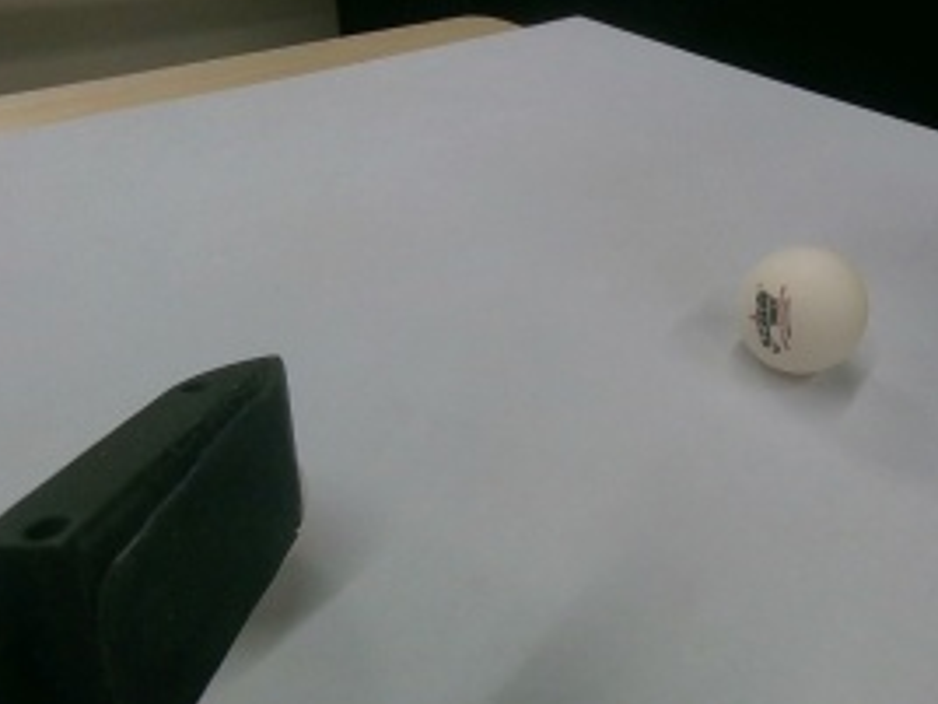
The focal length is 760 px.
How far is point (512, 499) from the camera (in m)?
0.190
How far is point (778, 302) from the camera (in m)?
0.222
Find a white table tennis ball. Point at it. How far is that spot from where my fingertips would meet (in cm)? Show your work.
Where the fingertips would meet: at (639, 386), depth ≈ 11.4 cm
White table tennis ball: at (803, 309), depth ≈ 22.0 cm
Ahead = object depth - fingertip depth = 22.0 - 11.4 = 10.6 cm
Right of the fingertips ≈ 5.7 cm
Down from the fingertips ≈ -1.5 cm
Straight-line distance = √(ahead² + right² + down²) = √(10.6² + 5.7² + (-1.5)²) = 12.1 cm
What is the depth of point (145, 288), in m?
0.243
